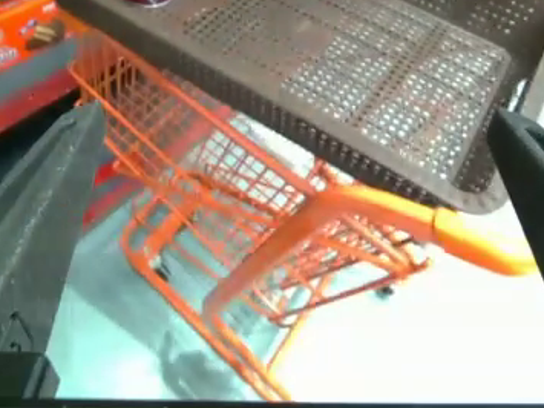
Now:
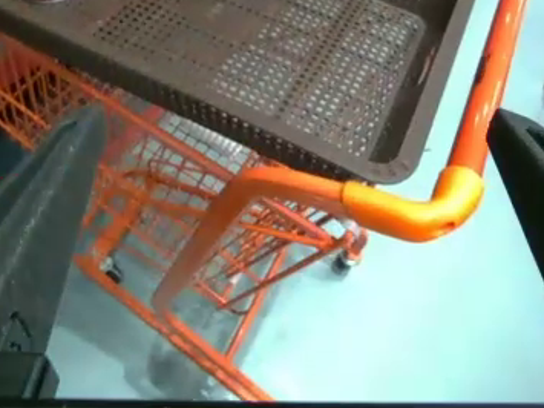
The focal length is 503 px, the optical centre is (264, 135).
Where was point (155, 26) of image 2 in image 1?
[244, 38]
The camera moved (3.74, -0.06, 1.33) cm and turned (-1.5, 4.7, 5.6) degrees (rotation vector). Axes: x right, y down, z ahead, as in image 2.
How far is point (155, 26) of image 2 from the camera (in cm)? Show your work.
In image 1: (244, 38)
Lens distortion: small
Without the rotation = (244, 38) rotated by (1.5, -4.7, -5.6) degrees = (192, 28)
Disparity in x = 192 - 155 = 37 px
Pixels from centre = 192 - 264 = -72 px
Depth = (focal length * move right - pixels from centre * move ahead) / disparity = (503 * 3.74 - (-72) * 1.33) / 37 = (1881.22 - (-95.76)) / 37 = 1976.98 / 37 = 53.4 cm
